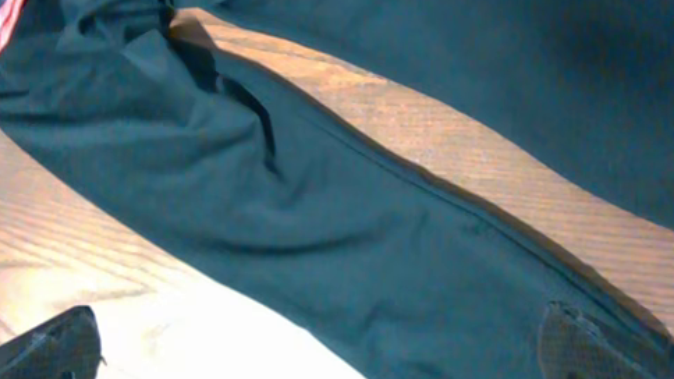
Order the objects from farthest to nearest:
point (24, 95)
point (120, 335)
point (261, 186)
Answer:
point (24, 95) → point (120, 335) → point (261, 186)

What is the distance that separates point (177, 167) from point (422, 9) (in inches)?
8.75

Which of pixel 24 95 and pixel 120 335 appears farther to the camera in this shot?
pixel 24 95

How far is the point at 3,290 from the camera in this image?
408 millimetres

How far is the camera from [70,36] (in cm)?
38.8

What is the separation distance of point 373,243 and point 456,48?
0.145 m

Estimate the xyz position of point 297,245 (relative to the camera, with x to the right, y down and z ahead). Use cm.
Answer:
(-2.9, 4.1, 33.0)

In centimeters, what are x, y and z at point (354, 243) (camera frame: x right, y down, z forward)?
(1.2, 3.7, 32.0)

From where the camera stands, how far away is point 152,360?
36.2 cm

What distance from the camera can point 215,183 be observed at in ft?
1.148

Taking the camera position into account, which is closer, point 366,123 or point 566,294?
point 566,294

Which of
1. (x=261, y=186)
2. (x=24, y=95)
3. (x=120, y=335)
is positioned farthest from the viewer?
(x=24, y=95)

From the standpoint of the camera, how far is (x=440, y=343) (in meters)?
0.304

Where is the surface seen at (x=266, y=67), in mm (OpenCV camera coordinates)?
(-55, -95, 348)

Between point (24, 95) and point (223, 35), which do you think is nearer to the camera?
point (223, 35)

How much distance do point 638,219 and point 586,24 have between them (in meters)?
0.125

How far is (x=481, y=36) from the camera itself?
30.4 cm

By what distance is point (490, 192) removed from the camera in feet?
0.989

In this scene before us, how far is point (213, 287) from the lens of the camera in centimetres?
35.1

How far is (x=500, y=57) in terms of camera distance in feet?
0.985

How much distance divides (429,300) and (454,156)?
97 millimetres

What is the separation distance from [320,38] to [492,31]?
0.394 feet

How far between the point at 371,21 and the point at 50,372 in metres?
0.300
